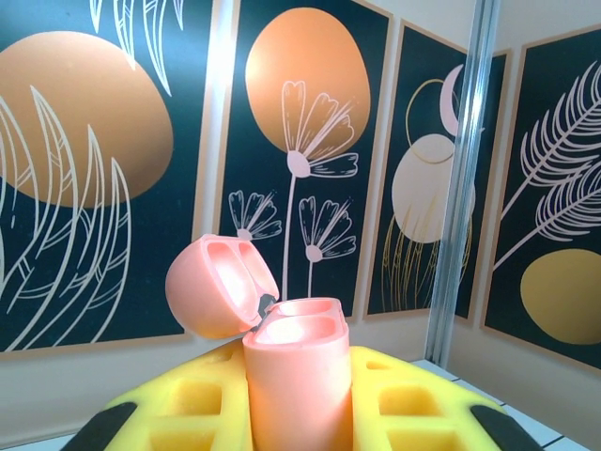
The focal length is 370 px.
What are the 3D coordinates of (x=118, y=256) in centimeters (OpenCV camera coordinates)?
(-26.2, 4.1, 53.8)

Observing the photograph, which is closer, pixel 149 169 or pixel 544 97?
pixel 149 169

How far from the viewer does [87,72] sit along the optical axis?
1.599 ft

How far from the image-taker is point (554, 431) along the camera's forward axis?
2.079ft

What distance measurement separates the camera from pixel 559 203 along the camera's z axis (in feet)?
2.36

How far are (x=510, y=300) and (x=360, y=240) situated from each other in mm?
353

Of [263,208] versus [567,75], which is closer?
[263,208]

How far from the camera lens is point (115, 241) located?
532mm

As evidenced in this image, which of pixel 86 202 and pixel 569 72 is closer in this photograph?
pixel 86 202

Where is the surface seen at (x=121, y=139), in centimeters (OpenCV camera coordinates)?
(-24.9, -12.4, 51.9)

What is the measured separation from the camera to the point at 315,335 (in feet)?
0.27

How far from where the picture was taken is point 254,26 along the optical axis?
594 millimetres

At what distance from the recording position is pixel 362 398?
66 millimetres

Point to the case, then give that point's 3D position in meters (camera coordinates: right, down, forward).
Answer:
(299, 377), at (0.000, 0.026, 0.064)

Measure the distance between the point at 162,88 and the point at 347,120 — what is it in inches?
13.44

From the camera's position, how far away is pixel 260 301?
91 mm

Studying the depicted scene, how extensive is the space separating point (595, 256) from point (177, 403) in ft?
2.69

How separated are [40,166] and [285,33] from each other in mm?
424
